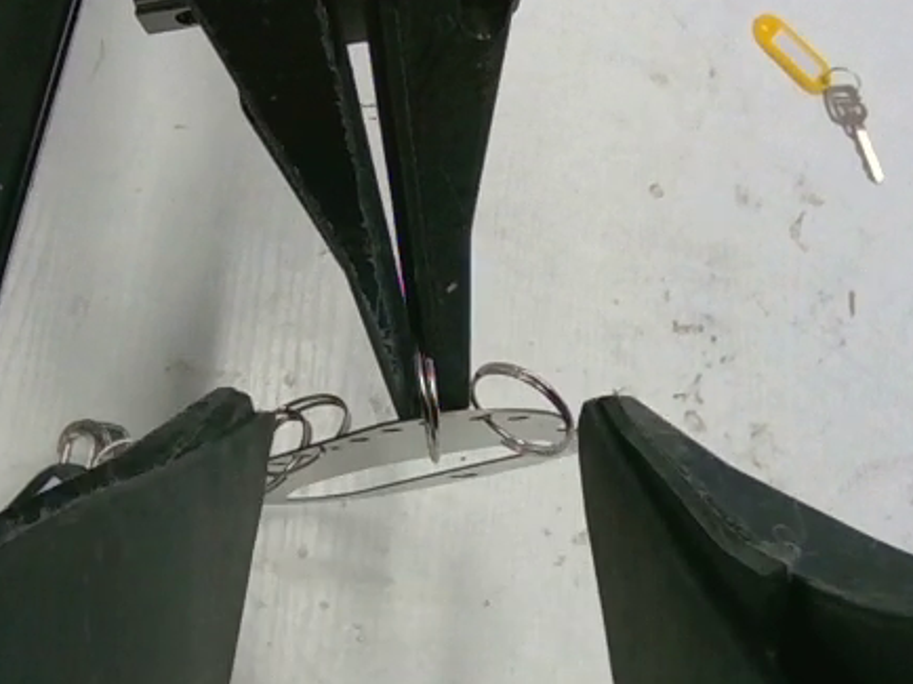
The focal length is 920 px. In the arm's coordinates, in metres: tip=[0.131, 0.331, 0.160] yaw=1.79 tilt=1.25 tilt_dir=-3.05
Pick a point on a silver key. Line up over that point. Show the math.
Silver key: at (842, 104)
Going straight down, the gripper lands at: (323, 475)
Error right in the image ≈ 0.281 m
Error up in the image ≈ 0.217 m
Image right, in the arm's axes = (cos(yaw), sin(yaw)) = (cos(1.79), sin(1.79)) = (-0.217, 0.976)
Image up, in the arm's axes = (-sin(yaw), cos(yaw)) = (-0.976, -0.217)
Move = error right · image right + error up · image up = 0.281 · (-0.217, 0.976) + 0.217 · (-0.976, -0.217) = (-0.273, 0.227) m
Target = tip + move = (0.131, 0.331) + (-0.273, 0.227) = (-0.142, 0.558) m
Distance to move = √((-0.273)² + 0.227²) = 0.355 m
Lined up already (within 0.02 m)? 0.355 ≥ 0.02, so no
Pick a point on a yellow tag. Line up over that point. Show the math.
Yellow tag: at (794, 53)
Going straight down, the gripper lands at: (323, 475)
Error right in the image ≈ 0.254 m
Error up in the image ≈ 0.239 m
Image right, in the arm's axes = (cos(yaw), sin(yaw)) = (cos(1.79), sin(1.79)) = (-0.217, 0.976)
Image up, in the arm's axes = (-sin(yaw), cos(yaw)) = (-0.976, -0.217)
Move = error right · image right + error up · image up = 0.254 · (-0.217, 0.976) + 0.239 · (-0.976, -0.217) = (-0.288, 0.196) m
Target = tip + move = (0.131, 0.331) + (-0.288, 0.196) = (-0.157, 0.527) m
Distance to move = √((-0.288)² + 0.196²) = 0.348 m
Lined up already (within 0.02 m)? 0.348 ≥ 0.02, so no
